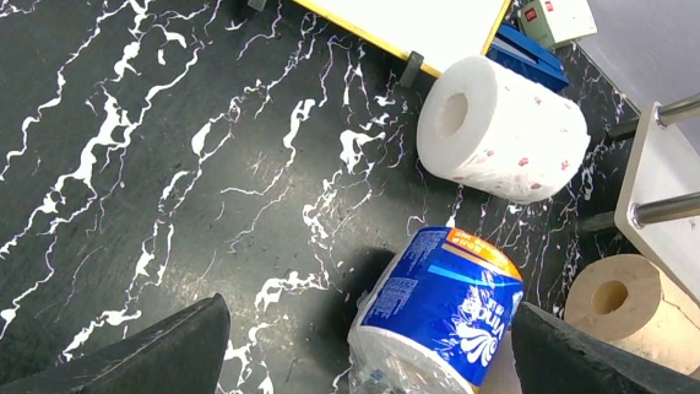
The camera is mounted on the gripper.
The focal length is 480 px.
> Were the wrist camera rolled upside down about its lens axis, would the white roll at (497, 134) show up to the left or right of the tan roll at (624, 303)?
Right
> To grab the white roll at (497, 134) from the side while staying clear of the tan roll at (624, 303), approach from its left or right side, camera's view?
Left
